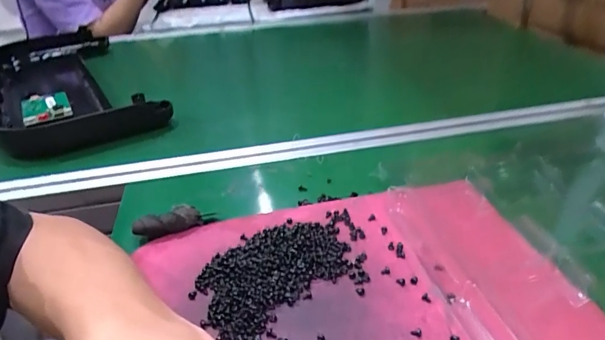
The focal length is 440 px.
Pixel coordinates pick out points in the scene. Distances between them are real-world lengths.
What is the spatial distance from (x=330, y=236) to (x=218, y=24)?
0.940 metres

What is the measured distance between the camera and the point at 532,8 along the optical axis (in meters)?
1.253

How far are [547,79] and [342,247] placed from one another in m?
1.101

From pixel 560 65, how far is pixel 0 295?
1.298 metres

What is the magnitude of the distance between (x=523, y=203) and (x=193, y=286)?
1.003ft

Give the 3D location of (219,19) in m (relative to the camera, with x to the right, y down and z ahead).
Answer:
(-0.216, -0.389, 1.137)

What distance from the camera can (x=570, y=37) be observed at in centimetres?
112.5

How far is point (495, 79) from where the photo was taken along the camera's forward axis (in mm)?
1141

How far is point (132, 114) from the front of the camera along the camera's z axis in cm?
58.1

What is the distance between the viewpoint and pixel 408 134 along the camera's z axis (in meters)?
0.516

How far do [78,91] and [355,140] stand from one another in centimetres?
49.1

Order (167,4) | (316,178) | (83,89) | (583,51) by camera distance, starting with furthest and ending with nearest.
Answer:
1. (167,4)
2. (583,51)
3. (83,89)
4. (316,178)

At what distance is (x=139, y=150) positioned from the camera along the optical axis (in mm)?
528

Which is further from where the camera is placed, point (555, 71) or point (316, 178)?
point (555, 71)

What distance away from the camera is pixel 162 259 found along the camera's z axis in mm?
339

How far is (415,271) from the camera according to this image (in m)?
0.315

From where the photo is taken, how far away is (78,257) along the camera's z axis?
262mm

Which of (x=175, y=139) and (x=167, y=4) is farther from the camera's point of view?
(x=167, y=4)

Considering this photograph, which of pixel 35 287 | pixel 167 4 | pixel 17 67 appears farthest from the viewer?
pixel 167 4

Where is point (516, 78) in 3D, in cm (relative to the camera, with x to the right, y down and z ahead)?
(56.2, -23.9, 115.1)

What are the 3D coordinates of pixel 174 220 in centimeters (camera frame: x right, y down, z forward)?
(-10.5, 4.1, 35.9)

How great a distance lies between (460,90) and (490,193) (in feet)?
2.525

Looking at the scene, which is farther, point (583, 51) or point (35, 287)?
point (583, 51)
